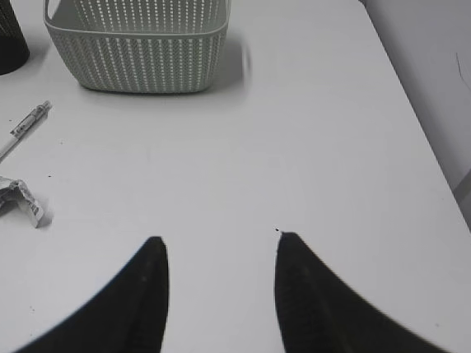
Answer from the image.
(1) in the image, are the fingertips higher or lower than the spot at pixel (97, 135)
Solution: lower
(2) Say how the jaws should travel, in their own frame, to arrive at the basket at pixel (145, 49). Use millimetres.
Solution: 78 millimetres left, 23 millimetres up, 357 millimetres forward
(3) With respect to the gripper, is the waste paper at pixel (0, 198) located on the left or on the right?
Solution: left
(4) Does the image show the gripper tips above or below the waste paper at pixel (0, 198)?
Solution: below
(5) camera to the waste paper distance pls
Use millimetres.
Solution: approx. 377 millimetres
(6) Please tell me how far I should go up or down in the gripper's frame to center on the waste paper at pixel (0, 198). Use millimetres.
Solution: 96 millimetres down
